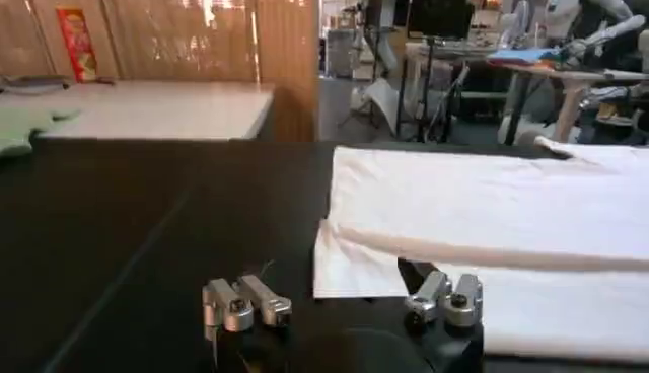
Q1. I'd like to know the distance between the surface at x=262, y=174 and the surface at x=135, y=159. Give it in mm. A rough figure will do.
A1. 202 mm.

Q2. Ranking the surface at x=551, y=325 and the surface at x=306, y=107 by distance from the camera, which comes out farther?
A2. The surface at x=306, y=107.

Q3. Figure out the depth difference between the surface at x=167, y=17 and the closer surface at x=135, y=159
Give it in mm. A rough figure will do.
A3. 643 mm.

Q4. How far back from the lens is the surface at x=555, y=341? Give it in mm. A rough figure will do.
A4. 220 mm.

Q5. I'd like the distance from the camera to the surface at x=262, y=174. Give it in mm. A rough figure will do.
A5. 454 mm.

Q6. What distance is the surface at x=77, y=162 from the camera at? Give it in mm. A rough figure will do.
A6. 482 mm.

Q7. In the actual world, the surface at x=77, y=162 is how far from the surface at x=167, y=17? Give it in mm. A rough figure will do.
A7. 870 mm.

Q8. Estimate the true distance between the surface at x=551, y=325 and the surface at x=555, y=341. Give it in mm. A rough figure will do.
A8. 14 mm.

